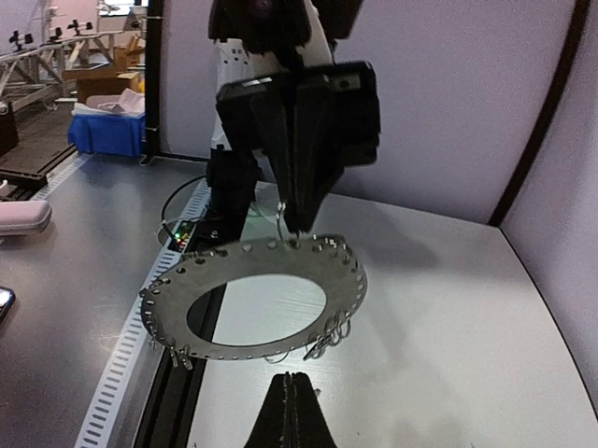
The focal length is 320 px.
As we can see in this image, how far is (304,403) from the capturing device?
74 mm

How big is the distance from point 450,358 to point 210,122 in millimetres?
724

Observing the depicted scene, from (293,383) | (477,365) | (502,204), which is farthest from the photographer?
(502,204)

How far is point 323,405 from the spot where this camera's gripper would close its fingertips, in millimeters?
318

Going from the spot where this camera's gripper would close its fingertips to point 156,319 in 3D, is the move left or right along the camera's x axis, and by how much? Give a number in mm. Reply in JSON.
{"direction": "left", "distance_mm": 72}

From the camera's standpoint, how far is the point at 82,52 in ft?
10.399

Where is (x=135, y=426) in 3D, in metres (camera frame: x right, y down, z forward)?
(-0.177, 0.231, 0.288)

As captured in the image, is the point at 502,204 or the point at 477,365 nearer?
the point at 477,365

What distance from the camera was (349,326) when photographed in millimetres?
463

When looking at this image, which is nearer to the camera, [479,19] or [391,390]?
[391,390]

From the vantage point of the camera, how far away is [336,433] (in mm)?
327

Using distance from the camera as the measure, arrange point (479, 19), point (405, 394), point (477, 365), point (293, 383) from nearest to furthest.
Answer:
point (293, 383) → point (405, 394) → point (477, 365) → point (479, 19)

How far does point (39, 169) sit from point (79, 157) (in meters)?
0.119

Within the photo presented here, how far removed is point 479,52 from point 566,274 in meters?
0.557

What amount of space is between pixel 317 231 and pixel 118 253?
38.2 cm

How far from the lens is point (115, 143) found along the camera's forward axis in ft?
2.400

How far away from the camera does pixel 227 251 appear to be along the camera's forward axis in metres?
0.152

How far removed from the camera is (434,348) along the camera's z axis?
1.468 ft

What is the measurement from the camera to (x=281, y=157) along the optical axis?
156mm

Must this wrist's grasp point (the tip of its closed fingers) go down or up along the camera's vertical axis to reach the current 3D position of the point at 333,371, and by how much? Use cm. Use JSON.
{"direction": "down", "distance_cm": 14.5}

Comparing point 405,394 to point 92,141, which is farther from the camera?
point 92,141

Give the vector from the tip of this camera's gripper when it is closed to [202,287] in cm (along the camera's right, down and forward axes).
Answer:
(-4.7, -1.9, 6.8)

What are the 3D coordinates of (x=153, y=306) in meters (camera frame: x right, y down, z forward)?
(-0.071, 0.042, 0.153)

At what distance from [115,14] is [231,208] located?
4476mm

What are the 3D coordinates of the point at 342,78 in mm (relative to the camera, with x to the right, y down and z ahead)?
(32, -90, 180)

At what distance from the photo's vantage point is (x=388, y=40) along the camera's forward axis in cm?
60.1

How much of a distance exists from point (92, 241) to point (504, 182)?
1038 millimetres
